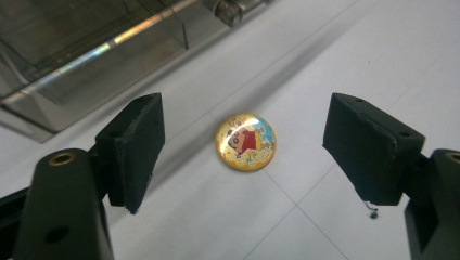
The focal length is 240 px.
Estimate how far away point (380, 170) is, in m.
0.07
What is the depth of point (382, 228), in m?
0.15
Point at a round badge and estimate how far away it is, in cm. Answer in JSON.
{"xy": [244, 134], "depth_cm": 16.7}
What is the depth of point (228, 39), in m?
0.21
